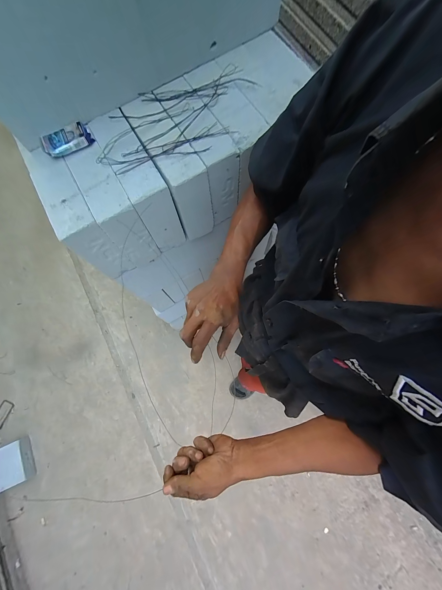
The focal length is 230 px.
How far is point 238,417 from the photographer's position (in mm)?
1242

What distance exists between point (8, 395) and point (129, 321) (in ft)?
2.720

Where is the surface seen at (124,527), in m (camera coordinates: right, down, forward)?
(-0.483, 1.161, 1.068)

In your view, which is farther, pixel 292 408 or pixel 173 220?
pixel 173 220

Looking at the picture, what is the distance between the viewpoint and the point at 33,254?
61.19 inches

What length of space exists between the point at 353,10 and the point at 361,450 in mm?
950

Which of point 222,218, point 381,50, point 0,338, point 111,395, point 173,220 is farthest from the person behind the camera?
point 0,338

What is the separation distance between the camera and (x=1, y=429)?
1.231 m

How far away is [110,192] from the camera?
0.458m

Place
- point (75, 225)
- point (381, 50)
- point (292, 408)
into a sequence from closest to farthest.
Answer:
point (381, 50)
point (75, 225)
point (292, 408)

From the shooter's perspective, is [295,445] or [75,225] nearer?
[295,445]

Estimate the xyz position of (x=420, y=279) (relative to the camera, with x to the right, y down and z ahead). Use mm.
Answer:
(134, -9, 163)

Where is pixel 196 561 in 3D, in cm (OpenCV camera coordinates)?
(-12.3, 132.0, 106.1)

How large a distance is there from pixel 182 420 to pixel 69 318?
3.110 feet

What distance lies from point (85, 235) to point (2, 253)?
1.831 meters

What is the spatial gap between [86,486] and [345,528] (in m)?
1.333

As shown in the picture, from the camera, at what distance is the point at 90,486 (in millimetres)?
1155

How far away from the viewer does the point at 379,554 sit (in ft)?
3.466

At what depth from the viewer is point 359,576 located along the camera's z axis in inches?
41.44

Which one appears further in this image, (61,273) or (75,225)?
(61,273)

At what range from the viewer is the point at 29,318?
1502 mm

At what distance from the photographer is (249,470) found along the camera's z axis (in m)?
0.296

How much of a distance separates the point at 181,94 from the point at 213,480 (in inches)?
27.15
